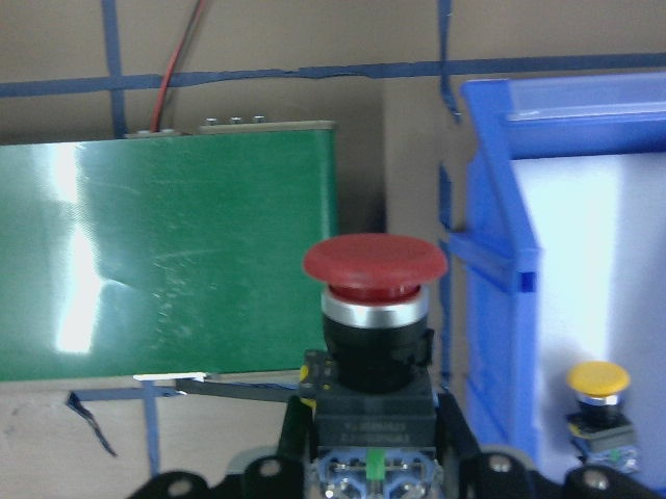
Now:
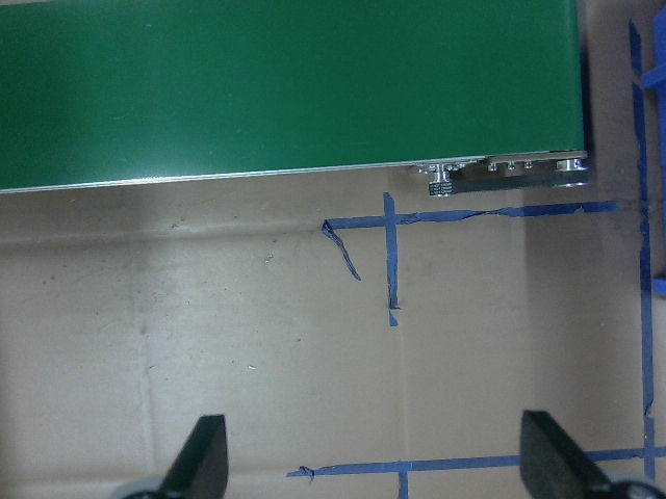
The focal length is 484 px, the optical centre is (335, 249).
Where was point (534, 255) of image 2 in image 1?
hidden
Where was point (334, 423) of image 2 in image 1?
out of view
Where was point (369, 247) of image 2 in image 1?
[125, 422]
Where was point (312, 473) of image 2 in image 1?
out of view
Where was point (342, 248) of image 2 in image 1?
[93, 422]
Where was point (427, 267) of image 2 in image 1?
[194, 444]
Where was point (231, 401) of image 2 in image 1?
out of view
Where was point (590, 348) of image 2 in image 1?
out of view
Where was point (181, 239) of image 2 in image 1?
out of view
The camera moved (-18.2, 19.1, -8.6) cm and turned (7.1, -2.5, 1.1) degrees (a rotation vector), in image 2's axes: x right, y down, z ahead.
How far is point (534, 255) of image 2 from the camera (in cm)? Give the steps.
In image 1: hidden, so can't triangulate
Depth by eye ≈ 45.8 cm
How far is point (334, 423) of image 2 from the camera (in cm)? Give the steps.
In image 1: out of view, so can't triangulate
Depth by eye ≈ 47.1 cm
